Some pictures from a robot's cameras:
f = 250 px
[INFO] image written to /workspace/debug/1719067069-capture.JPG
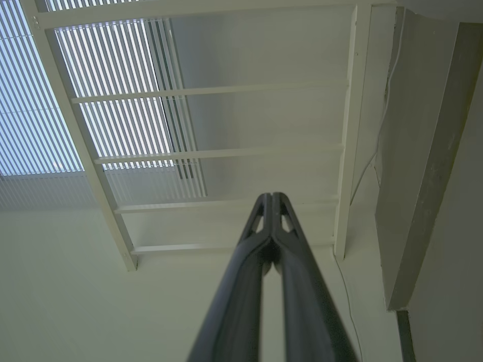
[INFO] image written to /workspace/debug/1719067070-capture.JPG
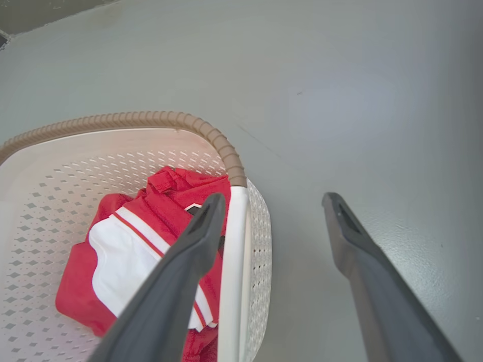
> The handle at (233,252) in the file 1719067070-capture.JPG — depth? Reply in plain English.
About 13.9 centimeters from the camera.
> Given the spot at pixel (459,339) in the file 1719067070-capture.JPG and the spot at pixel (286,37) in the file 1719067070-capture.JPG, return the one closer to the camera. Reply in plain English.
I'd say the spot at pixel (459,339) in the file 1719067070-capture.JPG.
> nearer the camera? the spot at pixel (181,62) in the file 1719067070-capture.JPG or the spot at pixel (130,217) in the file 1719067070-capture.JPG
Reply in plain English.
The nearer one is the spot at pixel (130,217) in the file 1719067070-capture.JPG.
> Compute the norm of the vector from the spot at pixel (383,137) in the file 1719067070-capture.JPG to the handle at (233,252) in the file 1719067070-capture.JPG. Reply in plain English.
Close to 22.6 centimeters.
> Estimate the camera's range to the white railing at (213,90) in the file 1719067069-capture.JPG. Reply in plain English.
71.5 centimeters from the camera.
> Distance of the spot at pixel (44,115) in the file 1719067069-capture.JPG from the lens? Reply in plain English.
I'd say 110.6 centimeters.
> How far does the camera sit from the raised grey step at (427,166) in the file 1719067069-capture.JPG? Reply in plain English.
It's roughly 61.0 centimeters from the lens.
